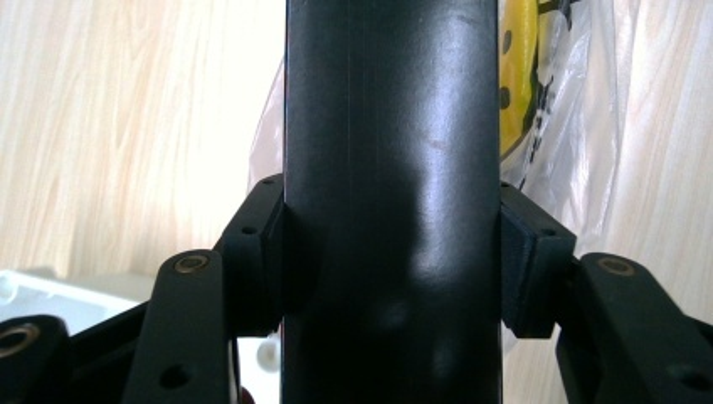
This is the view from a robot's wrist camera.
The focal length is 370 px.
Please tell me whether the surface at (167, 207) or the surface at (357, 271) is farther from the camera.

the surface at (167, 207)

i need the depth for the surface at (303, 108)
Don't use digits.

nine centimetres

What is the depth value of the surface at (693, 164)? Don't use digits.

twenty-one centimetres

I want to know how far the surface at (345, 17) is from the camera. Don't use digits.

nine centimetres

From the surface at (303, 108), how far is the surface at (167, 207)? Don't use digits.

twenty-four centimetres

Roughly how far is the surface at (357, 271) from the surface at (345, 17) in the actual scene? Don't use digits.

six centimetres

